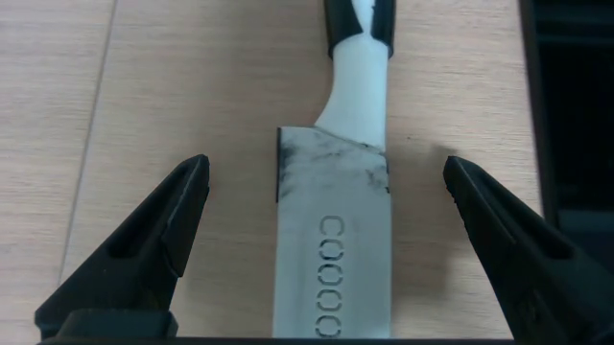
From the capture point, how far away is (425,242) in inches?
5.54

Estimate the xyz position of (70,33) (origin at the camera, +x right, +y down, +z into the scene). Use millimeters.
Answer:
(-128, -77, 170)

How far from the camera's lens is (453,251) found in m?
0.14

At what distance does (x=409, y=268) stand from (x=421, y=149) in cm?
5.7

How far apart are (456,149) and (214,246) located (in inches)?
4.86

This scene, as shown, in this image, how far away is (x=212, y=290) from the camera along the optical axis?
0.14m

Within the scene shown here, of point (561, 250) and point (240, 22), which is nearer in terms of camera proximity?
point (561, 250)

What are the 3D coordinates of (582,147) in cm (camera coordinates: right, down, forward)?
(13.0, -1.2, 14.5)

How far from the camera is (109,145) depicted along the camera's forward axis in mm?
154

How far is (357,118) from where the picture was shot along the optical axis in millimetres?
135

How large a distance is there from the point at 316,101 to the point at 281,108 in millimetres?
18

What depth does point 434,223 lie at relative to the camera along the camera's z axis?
0.469ft

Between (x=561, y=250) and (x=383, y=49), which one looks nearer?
(x=561, y=250)

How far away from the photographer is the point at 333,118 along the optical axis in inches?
5.37

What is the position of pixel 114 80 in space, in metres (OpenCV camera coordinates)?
(-0.100, -0.048, 0.163)

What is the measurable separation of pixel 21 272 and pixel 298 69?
0.523ft

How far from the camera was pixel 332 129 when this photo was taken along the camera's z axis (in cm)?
13.5

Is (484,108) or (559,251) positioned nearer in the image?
(559,251)

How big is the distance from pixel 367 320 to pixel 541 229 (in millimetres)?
68

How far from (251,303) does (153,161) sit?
0.08 m

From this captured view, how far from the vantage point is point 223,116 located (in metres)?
0.16
